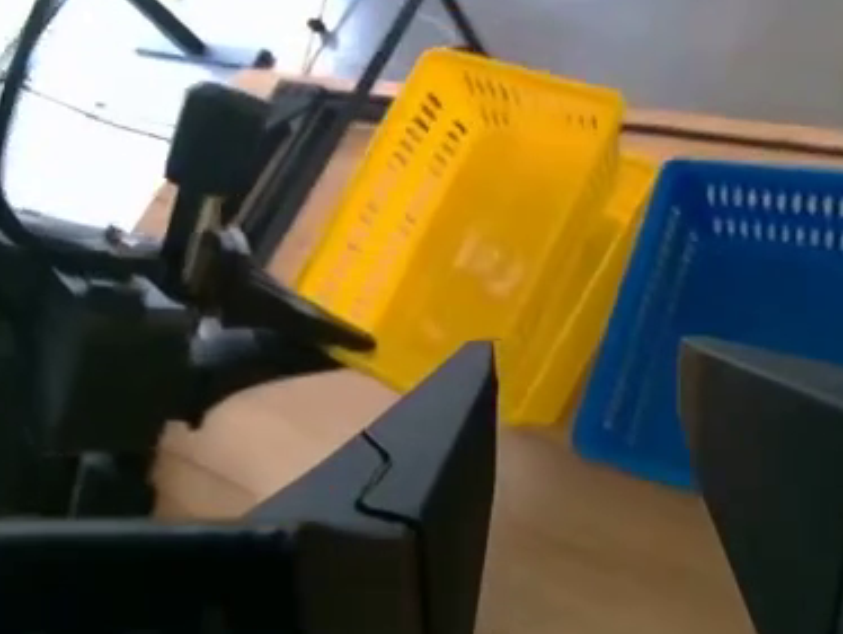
Operator: How should I move, left or right, to get my gripper in line with the blue basket at pixel (x=762, y=271)?
A) right B) left
Robot: A
Operator: Exercise: find the lateral displacement from the fingertips to the yellow basket at pixel (x=476, y=195).
A) 4.0 cm to the right B) 4.0 cm to the left
Robot: B
Operator: remaining end effector advance to the blue basket at pixel (x=762, y=271)?
A) 49.5 cm B) 14.3 cm C) 26.6 cm
Robot: C
